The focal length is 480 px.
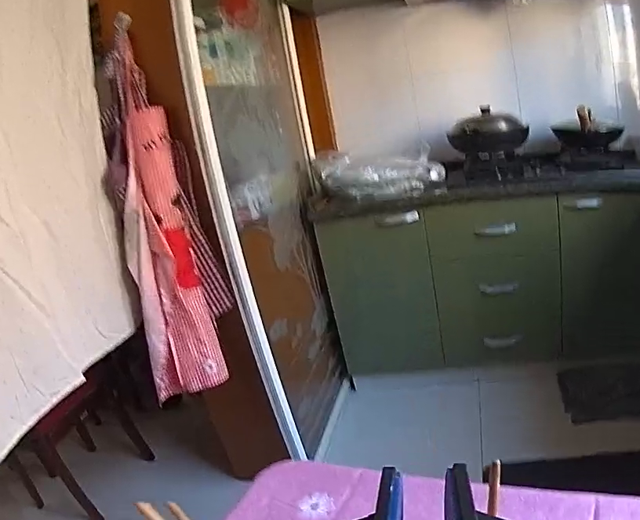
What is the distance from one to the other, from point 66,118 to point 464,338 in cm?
155.5

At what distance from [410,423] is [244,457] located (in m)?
0.630

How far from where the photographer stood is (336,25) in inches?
80.60

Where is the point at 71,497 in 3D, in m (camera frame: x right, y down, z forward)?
(-1.141, 0.934, 1.729)

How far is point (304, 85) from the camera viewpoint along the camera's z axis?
1.935 meters

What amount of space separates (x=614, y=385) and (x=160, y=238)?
1.621 m

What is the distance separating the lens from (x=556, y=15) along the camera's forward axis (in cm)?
177.0

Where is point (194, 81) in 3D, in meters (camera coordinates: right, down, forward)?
(-0.322, -0.448, 1.120)

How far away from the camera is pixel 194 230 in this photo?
1262mm

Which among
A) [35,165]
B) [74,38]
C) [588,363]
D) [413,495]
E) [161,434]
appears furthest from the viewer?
[161,434]

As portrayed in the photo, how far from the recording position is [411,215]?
1678 millimetres

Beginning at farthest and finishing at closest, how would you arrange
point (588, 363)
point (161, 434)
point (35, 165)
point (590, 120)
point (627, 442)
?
point (161, 434) → point (588, 363) → point (590, 120) → point (627, 442) → point (35, 165)

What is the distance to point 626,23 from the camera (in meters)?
1.687

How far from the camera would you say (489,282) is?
1.675m

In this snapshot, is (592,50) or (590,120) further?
(592,50)

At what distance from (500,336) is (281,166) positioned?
1023mm

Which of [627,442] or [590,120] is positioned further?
[590,120]

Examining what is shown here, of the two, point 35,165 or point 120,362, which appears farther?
point 120,362

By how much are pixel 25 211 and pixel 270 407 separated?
877 millimetres

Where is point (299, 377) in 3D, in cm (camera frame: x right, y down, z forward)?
(-7.2, 37.8, 154.5)

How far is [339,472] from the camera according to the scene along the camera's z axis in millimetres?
515

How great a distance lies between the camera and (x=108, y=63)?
3.913 ft

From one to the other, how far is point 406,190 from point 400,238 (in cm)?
18.6
